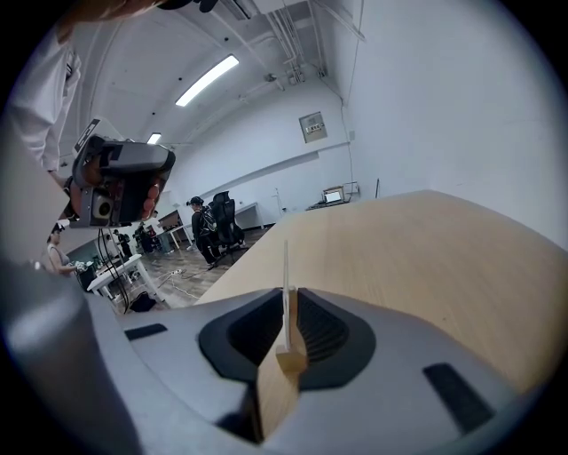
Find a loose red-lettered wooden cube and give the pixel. There isn't a loose red-lettered wooden cube in this view.
Depth reading at the dark chair at pixel (222, 223)? About 1.98 m.
Need depth of the spot at (190, 300) from the camera. 1.46 m, roughly.
closer to camera: the spot at (223, 197) or the spot at (394, 144)? It's the spot at (394, 144).
